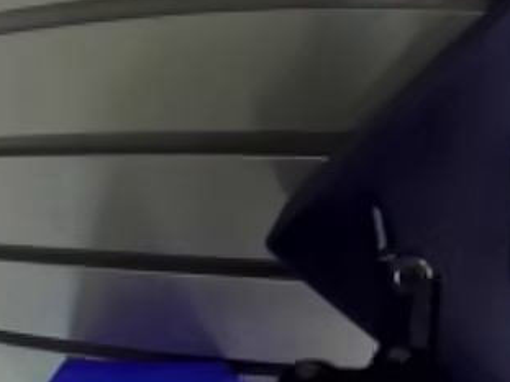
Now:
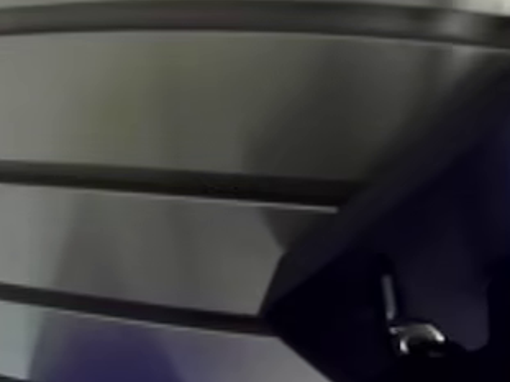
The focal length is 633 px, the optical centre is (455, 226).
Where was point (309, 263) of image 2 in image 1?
[307, 201]
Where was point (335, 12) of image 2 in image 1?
out of view
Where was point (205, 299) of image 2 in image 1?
[223, 247]
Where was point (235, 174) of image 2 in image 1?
[245, 134]
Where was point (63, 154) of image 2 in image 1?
[98, 126]
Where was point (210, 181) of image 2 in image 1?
[225, 141]
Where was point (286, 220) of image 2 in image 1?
[289, 170]
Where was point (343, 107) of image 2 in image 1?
[332, 69]
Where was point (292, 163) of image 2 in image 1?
[292, 119]
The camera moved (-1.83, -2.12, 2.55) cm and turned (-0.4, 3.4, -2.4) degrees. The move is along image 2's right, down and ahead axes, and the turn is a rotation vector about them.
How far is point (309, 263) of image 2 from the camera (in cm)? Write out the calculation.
Match in image 1: (307, 201)
Lens distortion: small
Corrected for the turn = (307, 201) rotated by (0.4, -3.4, 2.4) degrees = (268, 189)
Disparity in y = 189 - 263 = -74 px
Pixels from centre = 189 - 226 = -37 px
Depth = (focal length * move down - pixels from centre * move ahead) / disparity = (633 * (-2.12) - (-37) * 2.55) / (-74) = (-1341.96 - (-94.35)) / (-74) = -1247.61 / (-74) = 16.9 cm
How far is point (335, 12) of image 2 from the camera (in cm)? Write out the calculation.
Match in image 1: out of view, so can't triangulate
Depth: about 15.5 cm
